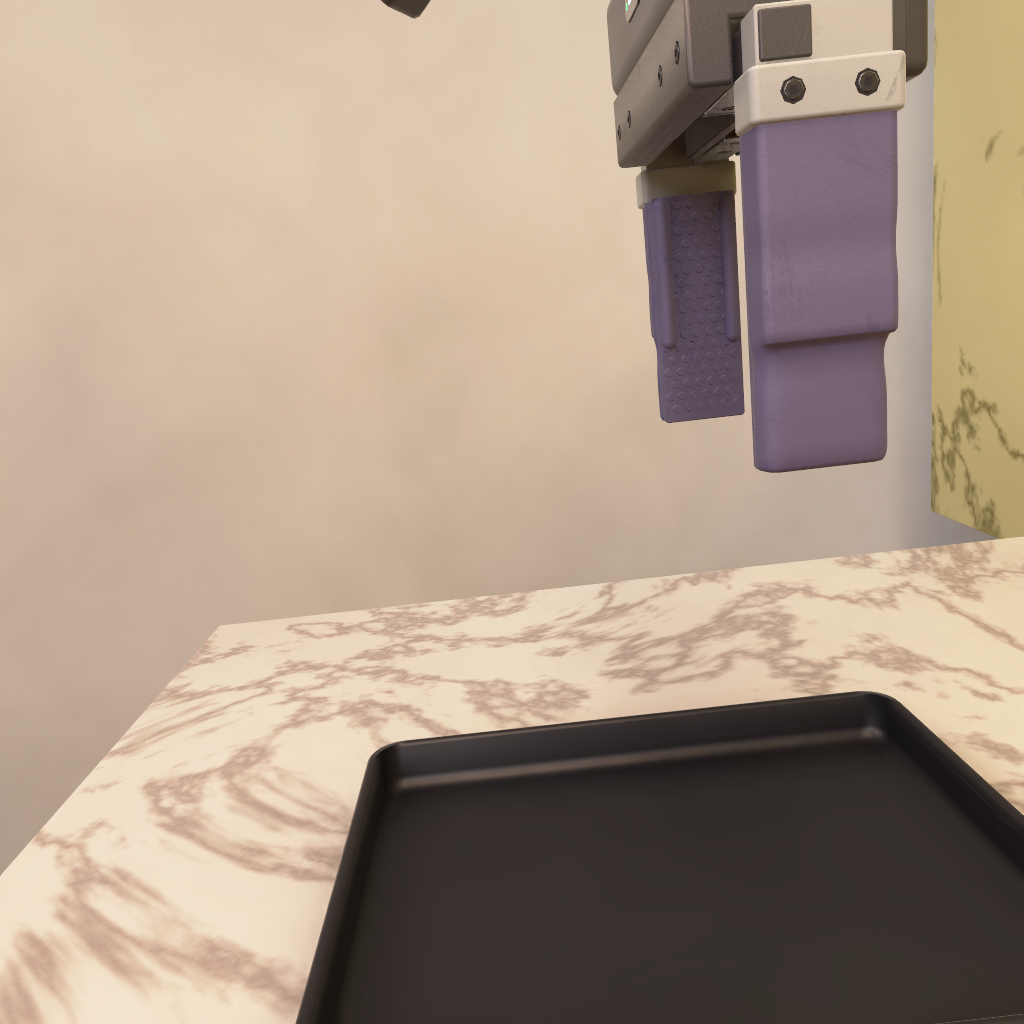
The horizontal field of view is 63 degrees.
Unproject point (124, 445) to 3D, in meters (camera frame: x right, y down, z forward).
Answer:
(-0.500, -0.086, 1.072)

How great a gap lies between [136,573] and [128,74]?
0.614 meters

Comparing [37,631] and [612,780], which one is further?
[37,631]

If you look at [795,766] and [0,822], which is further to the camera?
[0,822]

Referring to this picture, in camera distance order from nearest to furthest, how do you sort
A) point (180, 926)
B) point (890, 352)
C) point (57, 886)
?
point (180, 926)
point (57, 886)
point (890, 352)

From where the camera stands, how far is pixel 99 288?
1.029 m

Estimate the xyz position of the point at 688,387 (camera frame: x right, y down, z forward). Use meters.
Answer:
(0.061, -0.043, 0.289)

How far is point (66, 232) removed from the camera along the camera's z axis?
3.325ft

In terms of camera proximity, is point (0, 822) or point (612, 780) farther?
point (0, 822)

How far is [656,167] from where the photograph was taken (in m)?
0.276

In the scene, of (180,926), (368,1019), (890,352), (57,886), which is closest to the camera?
(368,1019)

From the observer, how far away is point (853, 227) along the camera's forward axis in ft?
0.569

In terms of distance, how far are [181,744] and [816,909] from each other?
14.42 inches

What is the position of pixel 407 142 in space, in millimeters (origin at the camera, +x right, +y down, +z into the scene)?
(-126, -447, 1005)

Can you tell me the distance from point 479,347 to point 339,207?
0.239 meters

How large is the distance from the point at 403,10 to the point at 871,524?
104.9 cm

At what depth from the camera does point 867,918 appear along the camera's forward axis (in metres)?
0.297

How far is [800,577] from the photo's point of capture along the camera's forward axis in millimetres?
675

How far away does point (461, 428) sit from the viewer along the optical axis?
3.551 ft

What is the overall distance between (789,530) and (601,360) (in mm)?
347

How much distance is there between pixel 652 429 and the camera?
109.1cm

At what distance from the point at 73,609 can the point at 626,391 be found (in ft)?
2.604

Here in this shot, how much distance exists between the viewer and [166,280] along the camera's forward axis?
40.53 inches
